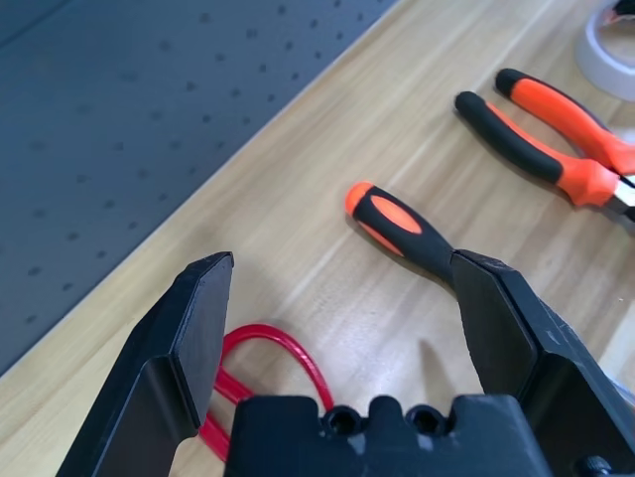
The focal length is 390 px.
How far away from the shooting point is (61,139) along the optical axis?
0.17 metres

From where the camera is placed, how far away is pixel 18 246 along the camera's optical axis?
0.18 m

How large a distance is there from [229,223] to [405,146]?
12.0 centimetres

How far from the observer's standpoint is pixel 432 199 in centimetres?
22.9

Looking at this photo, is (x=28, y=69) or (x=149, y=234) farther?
(x=149, y=234)

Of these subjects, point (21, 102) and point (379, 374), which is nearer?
point (21, 102)

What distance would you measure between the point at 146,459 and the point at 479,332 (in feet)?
0.27

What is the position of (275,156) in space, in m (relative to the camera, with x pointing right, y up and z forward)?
(-0.027, 0.055, 0.258)

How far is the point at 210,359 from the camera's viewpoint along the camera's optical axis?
0.10 meters

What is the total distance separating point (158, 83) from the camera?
0.625ft

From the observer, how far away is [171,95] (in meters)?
0.20

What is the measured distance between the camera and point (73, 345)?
0.714 ft

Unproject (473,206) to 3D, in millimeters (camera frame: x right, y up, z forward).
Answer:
(91, 19, 223)

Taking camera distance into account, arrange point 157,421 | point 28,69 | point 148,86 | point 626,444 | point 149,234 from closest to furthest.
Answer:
point 626,444 → point 157,421 → point 28,69 → point 148,86 → point 149,234

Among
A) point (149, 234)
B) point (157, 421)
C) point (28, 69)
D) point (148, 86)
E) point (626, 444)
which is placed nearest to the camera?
point (626, 444)

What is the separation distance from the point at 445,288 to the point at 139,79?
0.603 feet

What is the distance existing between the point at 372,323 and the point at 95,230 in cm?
15.6

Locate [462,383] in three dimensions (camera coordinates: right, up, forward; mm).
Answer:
(70, -69, 185)

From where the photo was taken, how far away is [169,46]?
18.4 cm

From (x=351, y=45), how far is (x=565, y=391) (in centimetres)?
28.2

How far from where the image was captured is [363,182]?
240 millimetres

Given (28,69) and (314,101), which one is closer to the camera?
(28,69)

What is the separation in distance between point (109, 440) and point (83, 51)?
0.16 metres
